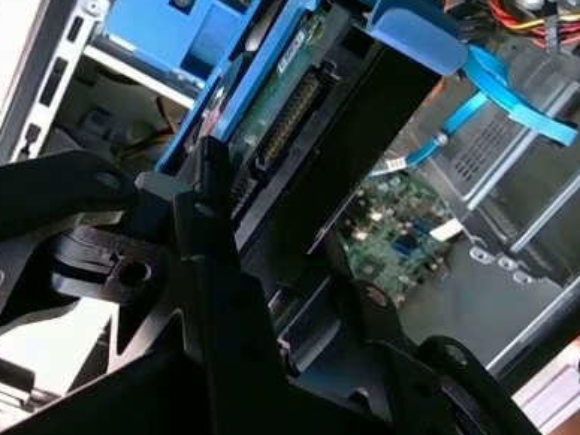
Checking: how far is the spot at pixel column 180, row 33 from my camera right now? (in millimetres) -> 277mm.
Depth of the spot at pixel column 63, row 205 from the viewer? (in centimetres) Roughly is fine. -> 10cm.
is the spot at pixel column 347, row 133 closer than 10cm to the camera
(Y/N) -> N.
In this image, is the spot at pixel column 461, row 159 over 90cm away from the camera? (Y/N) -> N.
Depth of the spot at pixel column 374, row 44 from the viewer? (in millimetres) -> 126mm.
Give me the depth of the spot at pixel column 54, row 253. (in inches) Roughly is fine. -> 4in.
